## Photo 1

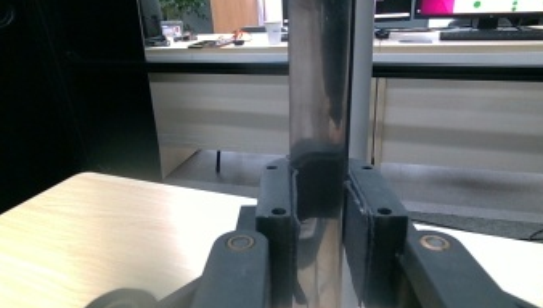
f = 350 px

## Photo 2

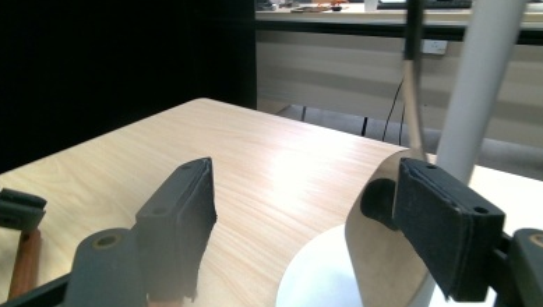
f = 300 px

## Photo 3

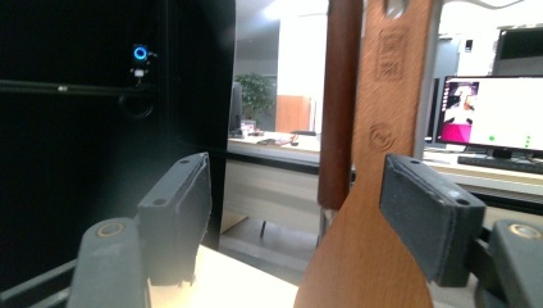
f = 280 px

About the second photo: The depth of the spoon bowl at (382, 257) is 17.7 cm.
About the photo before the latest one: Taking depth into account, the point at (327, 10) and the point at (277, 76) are 43.7 cm apart.
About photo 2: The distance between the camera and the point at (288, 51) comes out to 165.9 cm.
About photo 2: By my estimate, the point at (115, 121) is 141.0 cm from the camera.
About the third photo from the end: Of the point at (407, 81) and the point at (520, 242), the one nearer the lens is the point at (520, 242).
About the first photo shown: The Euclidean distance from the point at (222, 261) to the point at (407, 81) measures 142.6 cm.
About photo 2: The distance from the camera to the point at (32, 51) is 109.5 cm.
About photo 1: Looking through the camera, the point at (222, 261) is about 6.6 cm away.
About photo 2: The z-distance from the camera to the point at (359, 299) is 23.2 cm.
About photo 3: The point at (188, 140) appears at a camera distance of 151.9 cm.
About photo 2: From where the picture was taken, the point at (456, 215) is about 6.9 cm away.
